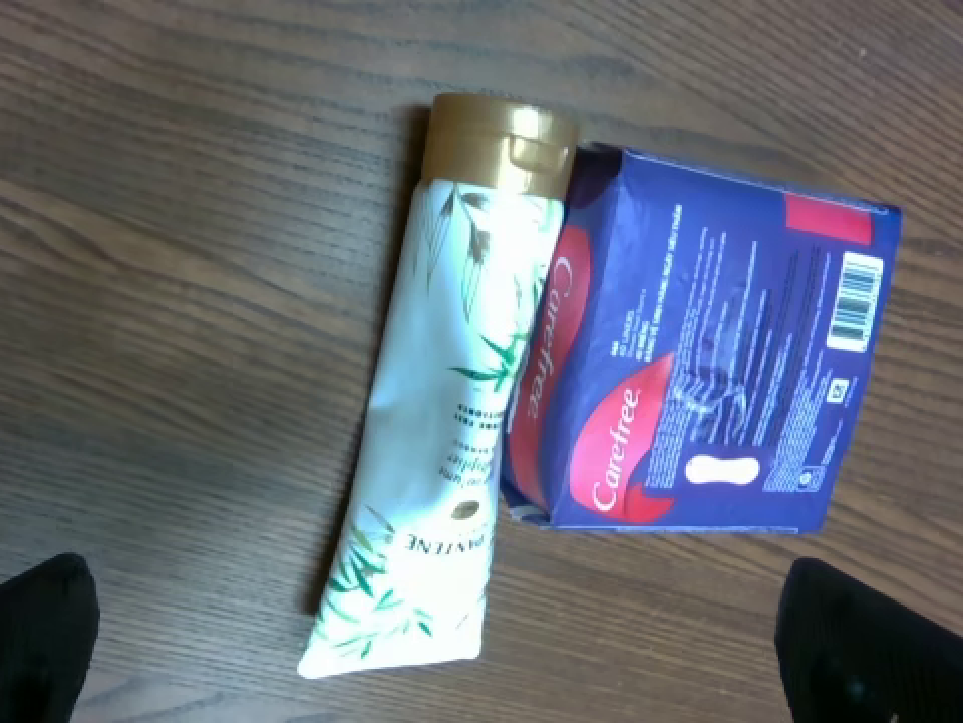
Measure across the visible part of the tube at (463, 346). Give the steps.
Physical span ~ 20.1 cm
Edges: (386, 668), (521, 105)
Span in the image = sqrt((521 - 386)**2 + (668 - 105)**2) = 579 px
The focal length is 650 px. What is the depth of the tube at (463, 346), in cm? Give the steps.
Distance from the camera = focal length * physical span / span in the image = 650 * 20.1 / 579 = 22.6 cm
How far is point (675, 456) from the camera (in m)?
0.21
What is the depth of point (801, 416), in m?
0.22
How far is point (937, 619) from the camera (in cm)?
34.5
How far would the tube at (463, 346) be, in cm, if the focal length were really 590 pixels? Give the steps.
Distance from the camera = focal length * physical span / span in the image = 590 * 20.1 / 579 = 20.5 cm
